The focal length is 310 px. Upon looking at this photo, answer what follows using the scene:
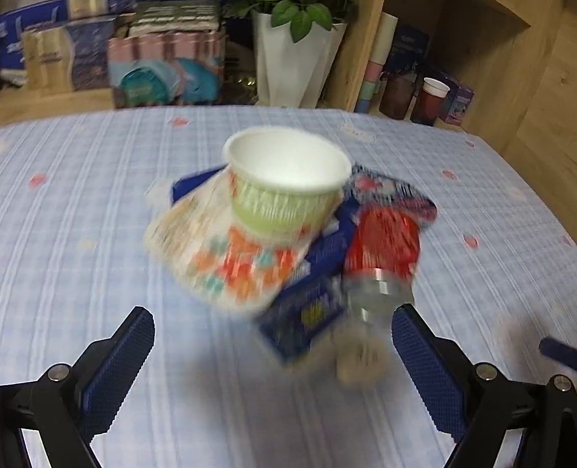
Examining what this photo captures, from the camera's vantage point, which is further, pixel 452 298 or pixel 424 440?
pixel 452 298

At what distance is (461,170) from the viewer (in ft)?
1.66

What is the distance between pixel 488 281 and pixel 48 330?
18.02 inches

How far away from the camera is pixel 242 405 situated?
194 mm

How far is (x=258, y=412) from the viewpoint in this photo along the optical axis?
193 millimetres

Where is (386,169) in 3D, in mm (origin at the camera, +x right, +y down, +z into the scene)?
(146, -94, 441)

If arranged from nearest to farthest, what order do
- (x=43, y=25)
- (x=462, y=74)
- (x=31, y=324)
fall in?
(x=31, y=324) → (x=43, y=25) → (x=462, y=74)

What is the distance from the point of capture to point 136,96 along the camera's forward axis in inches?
17.74

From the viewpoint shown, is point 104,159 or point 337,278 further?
point 104,159

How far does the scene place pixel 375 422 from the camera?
0.20 meters

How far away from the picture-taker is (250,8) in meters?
0.40

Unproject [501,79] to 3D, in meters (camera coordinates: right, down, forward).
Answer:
(0.548, -0.381, 0.580)

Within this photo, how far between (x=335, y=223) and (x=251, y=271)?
0.09 m

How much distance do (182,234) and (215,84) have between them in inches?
13.87

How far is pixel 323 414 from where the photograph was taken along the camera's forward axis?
0.20 meters

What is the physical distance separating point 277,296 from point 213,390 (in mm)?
83

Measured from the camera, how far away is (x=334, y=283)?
0.24 metres

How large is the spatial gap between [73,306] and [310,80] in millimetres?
517

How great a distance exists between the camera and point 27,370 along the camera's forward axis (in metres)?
0.16

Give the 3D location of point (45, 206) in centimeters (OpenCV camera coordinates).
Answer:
(-27.2, -2.7, 27.2)

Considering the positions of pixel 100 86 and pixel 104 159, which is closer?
pixel 104 159

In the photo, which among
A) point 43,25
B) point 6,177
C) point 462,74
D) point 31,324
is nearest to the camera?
point 31,324

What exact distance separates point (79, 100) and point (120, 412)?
616 millimetres
